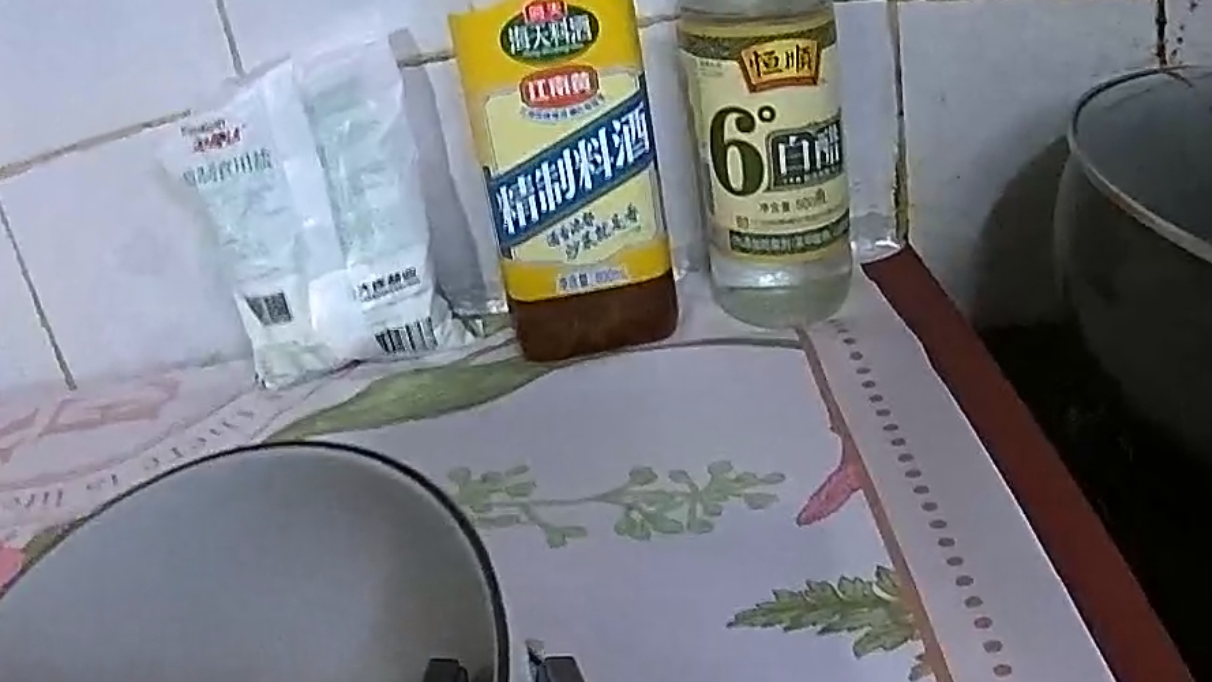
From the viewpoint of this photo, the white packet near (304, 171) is 42.8 cm away.
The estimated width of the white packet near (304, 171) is 9.2 cm.
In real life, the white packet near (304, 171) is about 13.8 cm long.
